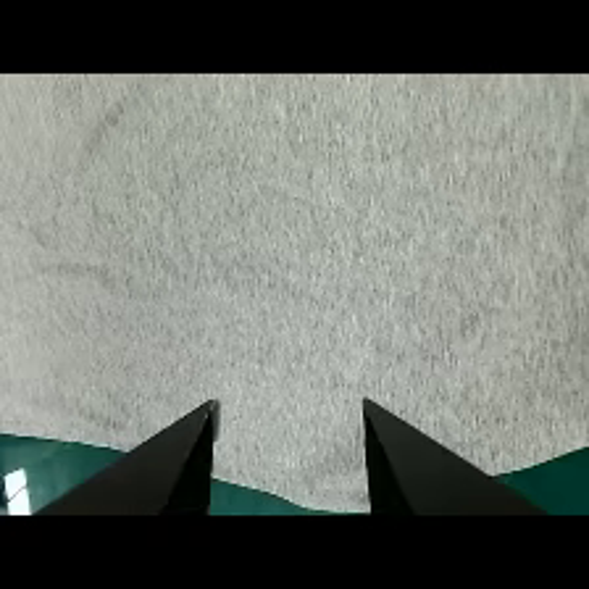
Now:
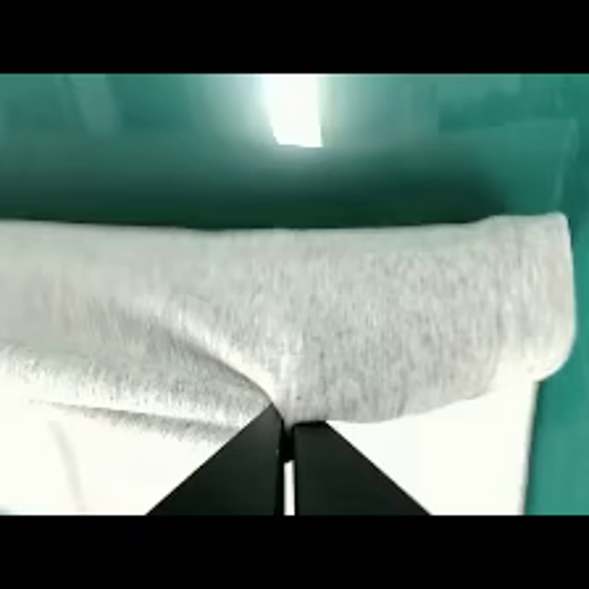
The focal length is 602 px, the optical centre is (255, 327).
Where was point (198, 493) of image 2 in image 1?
on the gripper
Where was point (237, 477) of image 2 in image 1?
on the gripper
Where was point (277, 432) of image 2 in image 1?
on the gripper
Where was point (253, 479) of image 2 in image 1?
on the gripper
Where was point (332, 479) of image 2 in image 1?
on the gripper
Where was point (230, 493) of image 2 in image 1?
on the gripper
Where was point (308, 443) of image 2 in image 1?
on the gripper
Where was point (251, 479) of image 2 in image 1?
on the gripper
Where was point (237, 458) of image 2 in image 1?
on the gripper
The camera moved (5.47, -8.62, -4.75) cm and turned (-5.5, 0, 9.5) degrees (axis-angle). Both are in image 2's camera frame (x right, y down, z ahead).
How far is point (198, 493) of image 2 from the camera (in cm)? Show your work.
Same point in image 1: it moves with the camera, so can't triangulate
Depth by eye ≈ 11.1 cm
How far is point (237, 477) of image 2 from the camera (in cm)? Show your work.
Same point in image 1: it moves with the camera, so can't triangulate
Depth by eye ≈ 11.8 cm
